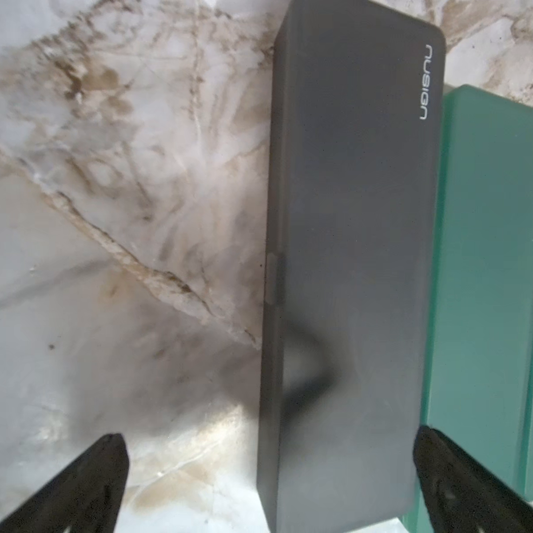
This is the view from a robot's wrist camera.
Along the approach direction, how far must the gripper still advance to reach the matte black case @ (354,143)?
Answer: Around 57 millimetres forward.
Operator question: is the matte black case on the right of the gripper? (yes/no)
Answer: yes
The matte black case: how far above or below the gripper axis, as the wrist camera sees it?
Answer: Move 79 millimetres up.
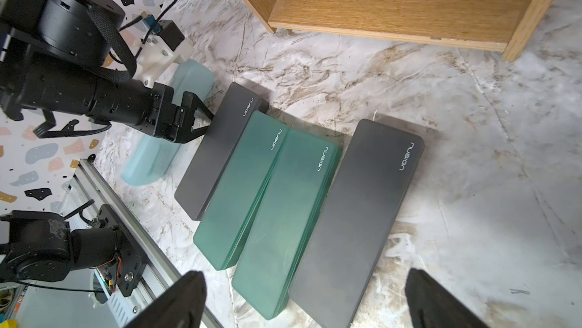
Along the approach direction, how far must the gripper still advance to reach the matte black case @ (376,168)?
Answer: Around 131 millimetres forward.
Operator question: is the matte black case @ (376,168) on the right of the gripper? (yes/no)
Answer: yes
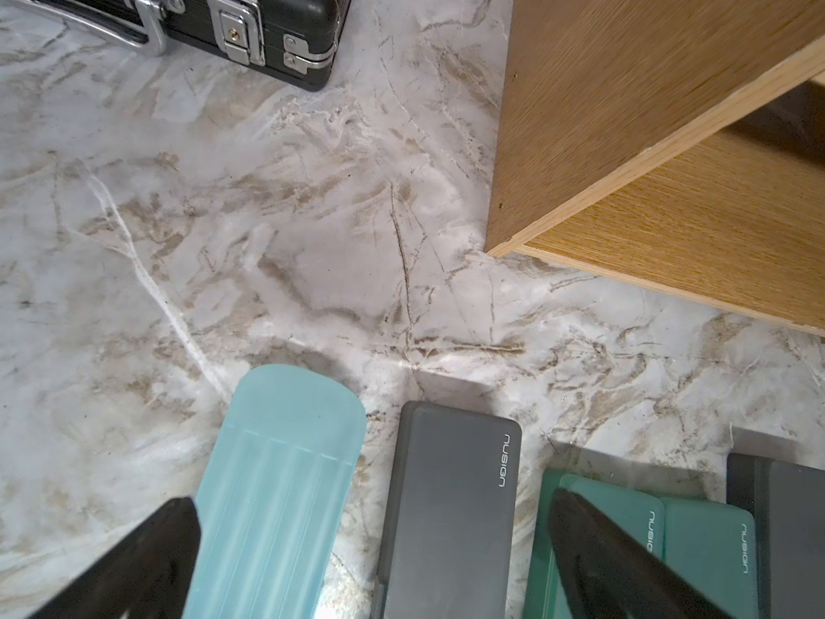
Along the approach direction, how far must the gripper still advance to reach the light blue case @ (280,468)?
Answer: Around 74 millimetres forward.
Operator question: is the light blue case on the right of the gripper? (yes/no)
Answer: no
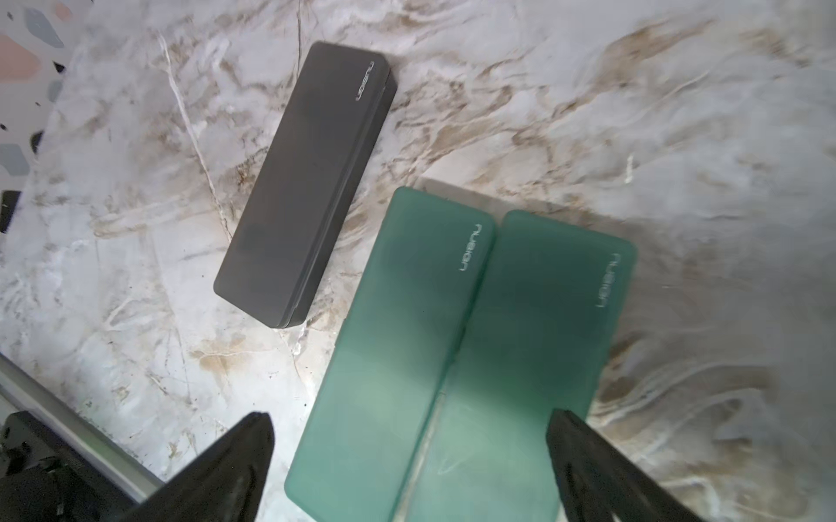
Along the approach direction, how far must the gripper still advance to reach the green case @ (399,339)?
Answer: Around 73 millimetres forward.
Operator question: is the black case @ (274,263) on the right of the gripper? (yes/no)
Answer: no
